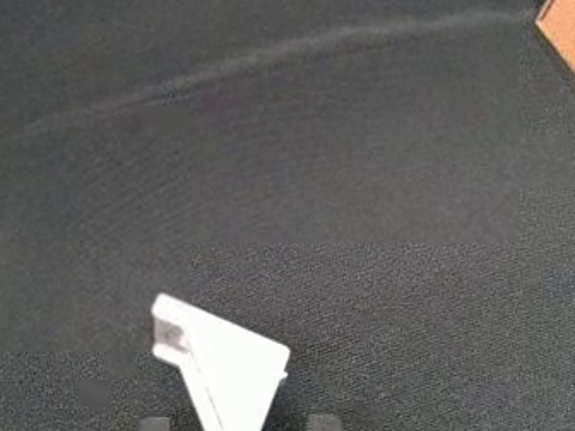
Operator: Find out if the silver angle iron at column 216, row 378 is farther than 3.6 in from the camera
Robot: Yep.
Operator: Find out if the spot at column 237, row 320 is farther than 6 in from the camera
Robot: Yep.
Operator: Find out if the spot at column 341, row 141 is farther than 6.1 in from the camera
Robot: Yep.
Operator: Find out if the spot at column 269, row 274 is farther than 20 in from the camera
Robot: Nope.
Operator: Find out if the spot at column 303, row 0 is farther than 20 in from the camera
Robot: Nope.
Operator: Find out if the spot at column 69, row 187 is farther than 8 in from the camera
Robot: Yep.
